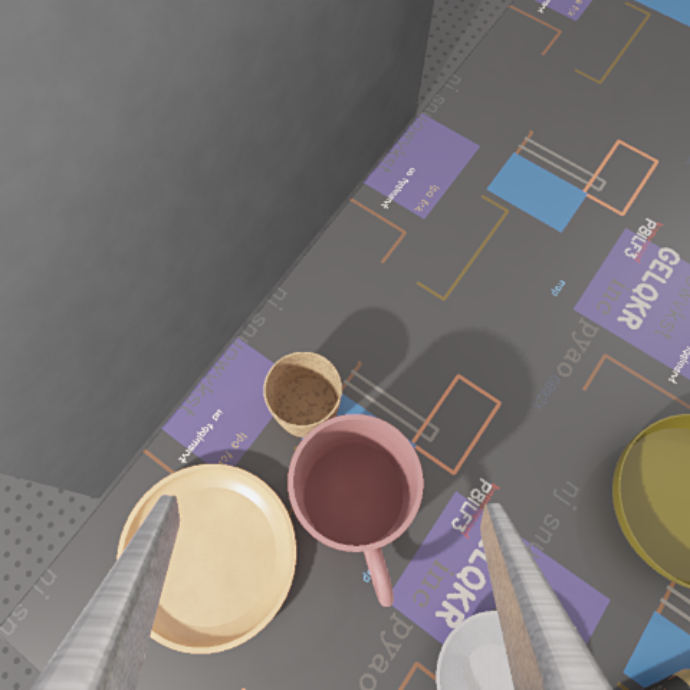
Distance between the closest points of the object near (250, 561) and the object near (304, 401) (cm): 4.5 cm
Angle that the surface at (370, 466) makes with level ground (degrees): 0 degrees
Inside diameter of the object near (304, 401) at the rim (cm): 5.8 cm
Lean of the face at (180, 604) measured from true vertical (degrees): 90 degrees
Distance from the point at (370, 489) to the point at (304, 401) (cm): 9.3 cm
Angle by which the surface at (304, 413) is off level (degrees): 0 degrees
